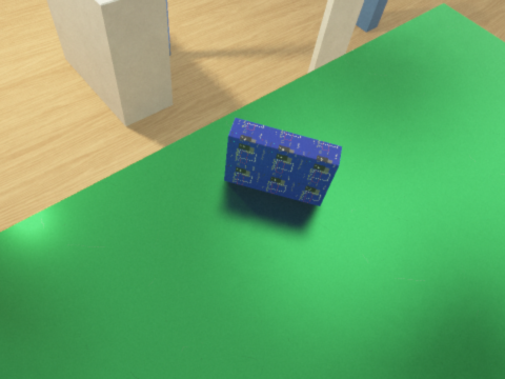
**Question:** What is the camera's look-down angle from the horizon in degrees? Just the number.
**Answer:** 55

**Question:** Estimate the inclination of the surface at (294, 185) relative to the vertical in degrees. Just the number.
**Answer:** 0

